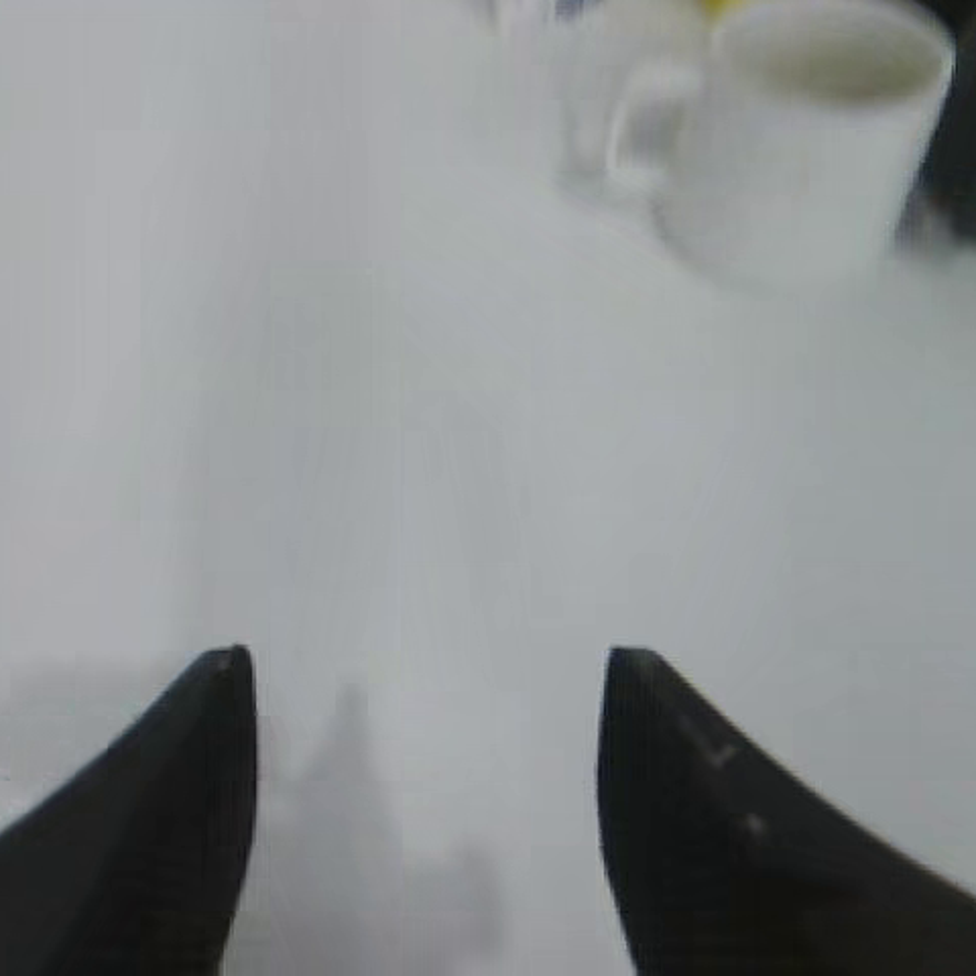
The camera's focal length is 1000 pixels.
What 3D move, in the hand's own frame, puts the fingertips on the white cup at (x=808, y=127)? Go 131 mm right, 54 mm up and 252 mm forward.
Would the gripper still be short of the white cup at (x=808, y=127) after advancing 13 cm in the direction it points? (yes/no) Yes
